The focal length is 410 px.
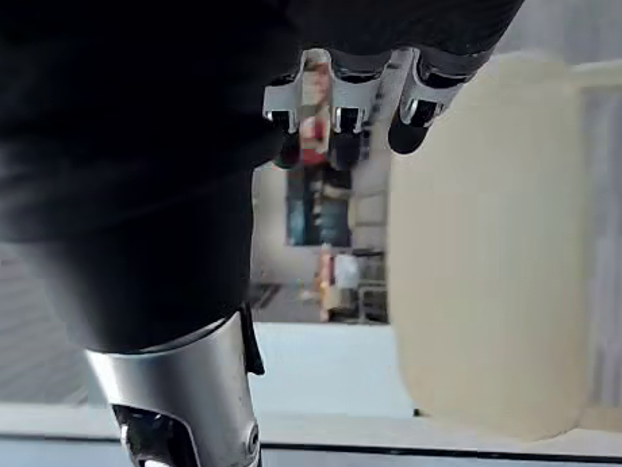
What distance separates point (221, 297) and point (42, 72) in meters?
0.039

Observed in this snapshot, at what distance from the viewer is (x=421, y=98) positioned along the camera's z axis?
6.13 inches

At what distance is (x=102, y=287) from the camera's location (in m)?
0.058

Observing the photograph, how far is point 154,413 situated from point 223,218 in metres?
0.040

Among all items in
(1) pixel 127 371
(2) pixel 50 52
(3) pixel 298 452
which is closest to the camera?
(2) pixel 50 52

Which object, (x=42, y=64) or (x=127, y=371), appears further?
(x=127, y=371)

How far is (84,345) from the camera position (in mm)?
65

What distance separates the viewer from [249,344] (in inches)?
3.26

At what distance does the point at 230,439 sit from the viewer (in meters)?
0.082

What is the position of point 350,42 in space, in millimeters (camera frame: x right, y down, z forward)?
(8, -37, 85)

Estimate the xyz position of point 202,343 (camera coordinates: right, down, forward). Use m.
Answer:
(-0.019, 0.019, 0.068)

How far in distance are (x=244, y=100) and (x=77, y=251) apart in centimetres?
3.1

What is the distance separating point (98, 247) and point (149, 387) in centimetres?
2.9

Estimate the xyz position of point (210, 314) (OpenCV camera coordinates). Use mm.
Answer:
(-17, 14, 67)

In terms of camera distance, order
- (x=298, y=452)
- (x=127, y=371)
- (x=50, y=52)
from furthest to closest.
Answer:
(x=298, y=452), (x=127, y=371), (x=50, y=52)

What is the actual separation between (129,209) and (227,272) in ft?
0.065

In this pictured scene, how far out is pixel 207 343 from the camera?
0.226ft

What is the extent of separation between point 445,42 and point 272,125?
4.8 cm

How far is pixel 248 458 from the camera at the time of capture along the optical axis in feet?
0.296

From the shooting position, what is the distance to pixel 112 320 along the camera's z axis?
0.201 feet

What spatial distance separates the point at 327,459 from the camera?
1.488 feet

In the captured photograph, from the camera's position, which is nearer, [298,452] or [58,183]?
[58,183]
